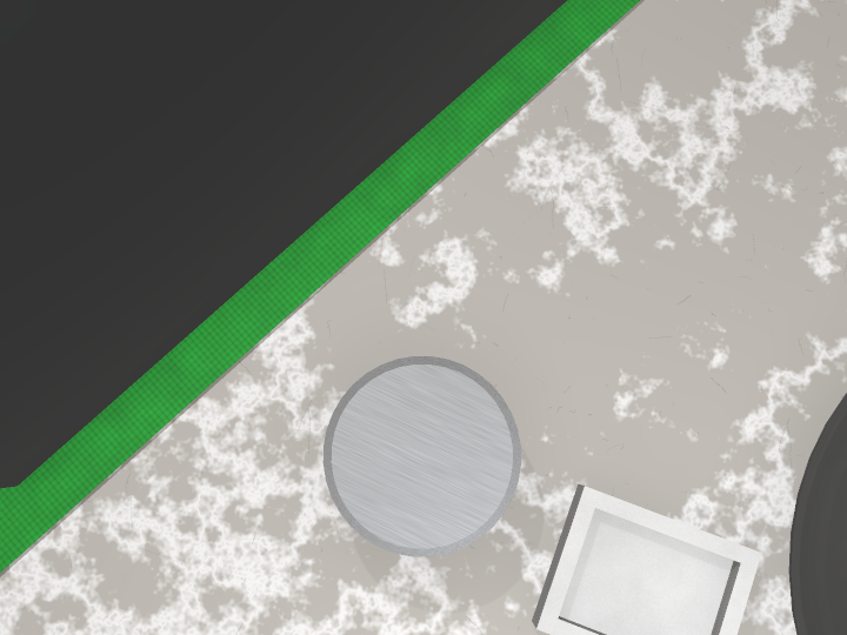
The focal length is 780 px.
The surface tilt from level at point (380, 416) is 0°.
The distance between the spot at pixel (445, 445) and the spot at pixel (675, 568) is 121 mm.
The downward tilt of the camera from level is 81°.
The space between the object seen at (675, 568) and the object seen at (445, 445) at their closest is 30 mm.
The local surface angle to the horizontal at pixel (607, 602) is 0°.
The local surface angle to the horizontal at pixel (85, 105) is 90°.
